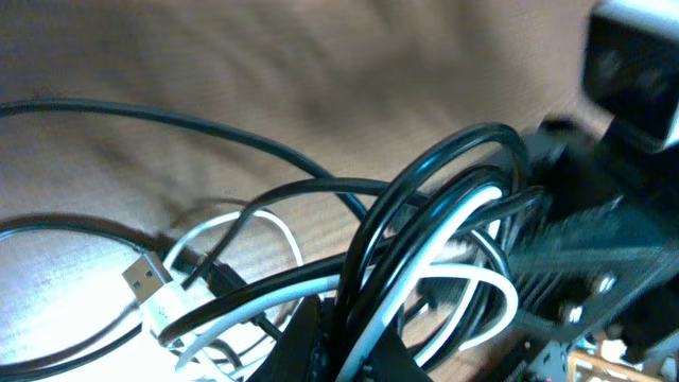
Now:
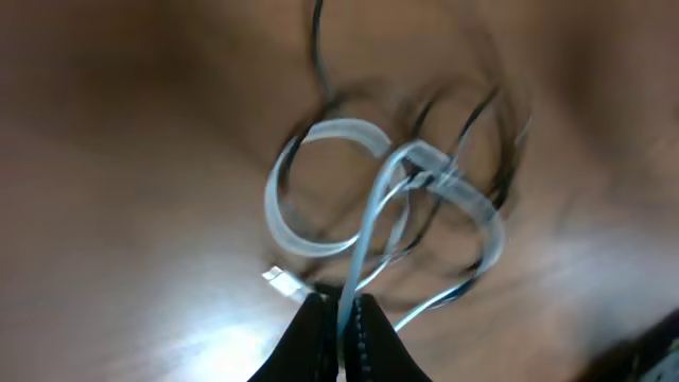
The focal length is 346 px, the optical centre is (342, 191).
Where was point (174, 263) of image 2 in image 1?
out of view
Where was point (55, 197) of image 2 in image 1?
out of view
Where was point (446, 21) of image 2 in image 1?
out of view
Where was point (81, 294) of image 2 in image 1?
out of view
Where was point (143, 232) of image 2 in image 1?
out of view
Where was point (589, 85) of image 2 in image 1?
[495, 64]
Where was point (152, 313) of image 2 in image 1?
out of view
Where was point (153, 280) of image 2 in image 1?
out of view
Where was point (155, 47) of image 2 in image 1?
out of view
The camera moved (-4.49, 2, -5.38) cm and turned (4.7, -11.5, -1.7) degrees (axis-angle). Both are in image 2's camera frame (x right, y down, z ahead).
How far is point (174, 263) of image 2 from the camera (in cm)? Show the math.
In image 1: out of view, so can't triangulate
Depth by eye ≈ 21.6 cm
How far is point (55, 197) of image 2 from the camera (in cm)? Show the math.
In image 1: out of view, so can't triangulate
Depth by eye ≈ 19.2 cm
